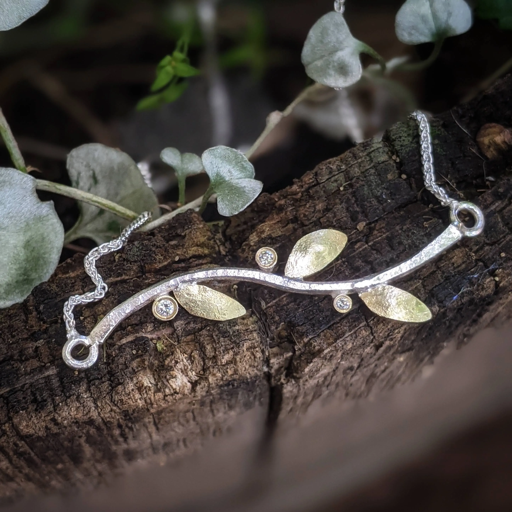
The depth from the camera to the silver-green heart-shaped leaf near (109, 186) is 0.102 m.
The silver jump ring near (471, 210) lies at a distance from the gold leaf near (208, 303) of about 0.036 m.
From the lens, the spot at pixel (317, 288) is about 0.092 m away.
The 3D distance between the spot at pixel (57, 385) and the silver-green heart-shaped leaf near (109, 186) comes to 0.030 m.
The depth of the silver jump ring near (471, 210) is 0.093 m.
